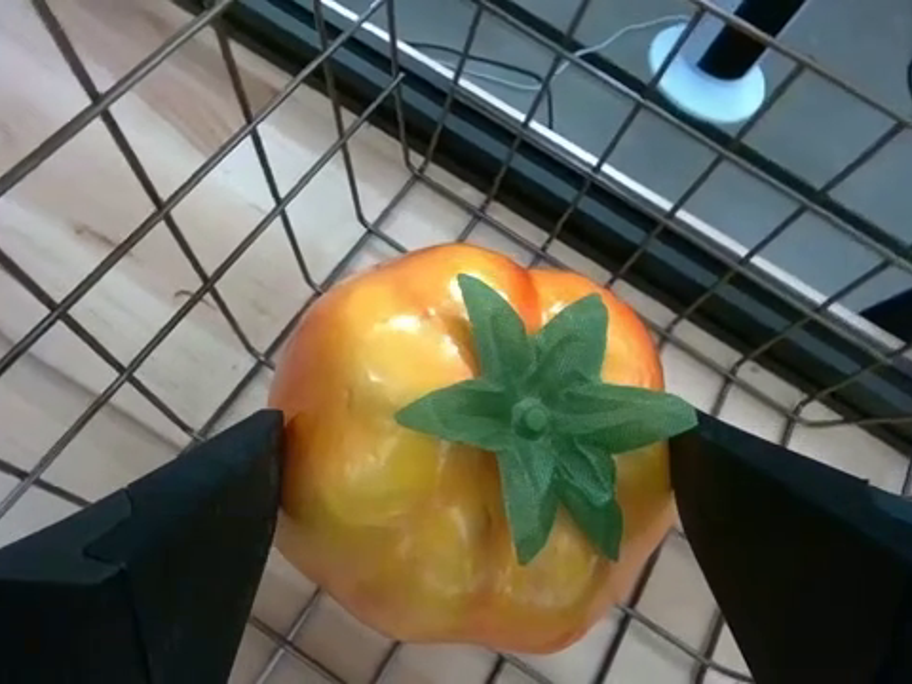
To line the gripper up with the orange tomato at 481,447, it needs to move 0.3 centimetres left.
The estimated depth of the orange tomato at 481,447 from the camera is 9.5 centimetres.
